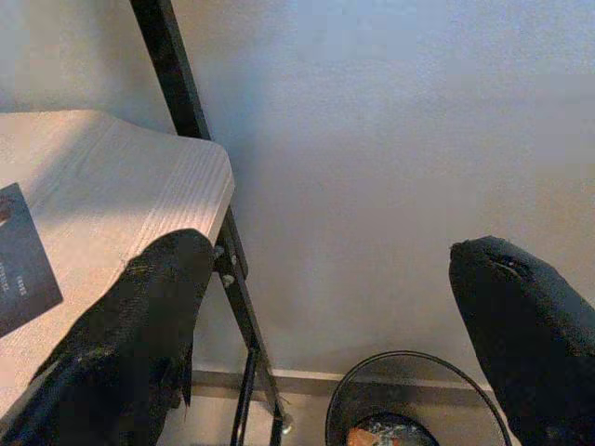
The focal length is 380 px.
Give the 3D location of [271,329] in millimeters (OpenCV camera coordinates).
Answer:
(-49, 184, 663)

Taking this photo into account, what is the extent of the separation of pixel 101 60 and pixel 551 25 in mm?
355

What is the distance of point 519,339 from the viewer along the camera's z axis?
0.234 feet

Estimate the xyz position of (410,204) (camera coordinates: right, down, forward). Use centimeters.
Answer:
(12.4, -2.2, 42.3)

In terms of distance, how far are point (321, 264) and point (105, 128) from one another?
0.31 m

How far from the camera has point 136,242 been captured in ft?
0.70

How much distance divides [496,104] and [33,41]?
0.39 m

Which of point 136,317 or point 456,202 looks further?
point 456,202

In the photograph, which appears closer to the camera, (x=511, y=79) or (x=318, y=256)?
(x=511, y=79)

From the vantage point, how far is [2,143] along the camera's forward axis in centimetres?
29.1

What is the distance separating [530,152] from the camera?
36.0cm

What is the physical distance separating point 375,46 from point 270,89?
3.77 inches

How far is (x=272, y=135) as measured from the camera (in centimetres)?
37.0

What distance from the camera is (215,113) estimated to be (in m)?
0.36

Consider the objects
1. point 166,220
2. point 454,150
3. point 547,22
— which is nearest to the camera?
point 166,220

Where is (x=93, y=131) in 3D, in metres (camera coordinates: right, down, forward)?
(-0.164, -0.074, 0.299)

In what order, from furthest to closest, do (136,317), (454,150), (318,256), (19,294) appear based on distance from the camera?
(318,256), (454,150), (19,294), (136,317)

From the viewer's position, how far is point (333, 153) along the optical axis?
38.1 centimetres

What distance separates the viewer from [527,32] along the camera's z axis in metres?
0.28

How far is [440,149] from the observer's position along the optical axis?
1.201 ft

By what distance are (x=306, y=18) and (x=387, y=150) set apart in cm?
14.5

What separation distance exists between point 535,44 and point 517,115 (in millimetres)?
63

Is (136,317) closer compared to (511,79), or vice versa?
(136,317)
